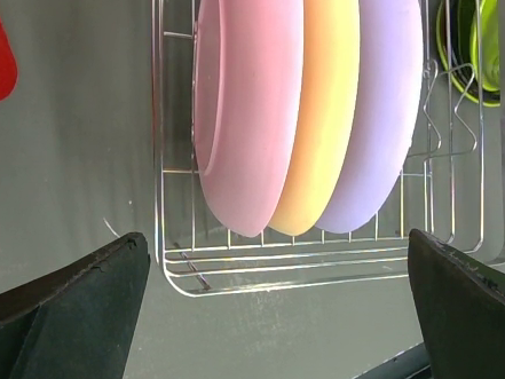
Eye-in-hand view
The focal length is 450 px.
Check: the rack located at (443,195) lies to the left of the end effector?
No
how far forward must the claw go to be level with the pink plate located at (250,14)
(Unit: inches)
4.2 in
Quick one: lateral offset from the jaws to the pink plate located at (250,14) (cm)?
Left 1.2 cm
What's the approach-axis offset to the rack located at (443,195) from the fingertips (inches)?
9.2 in
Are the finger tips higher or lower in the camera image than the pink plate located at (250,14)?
Lower
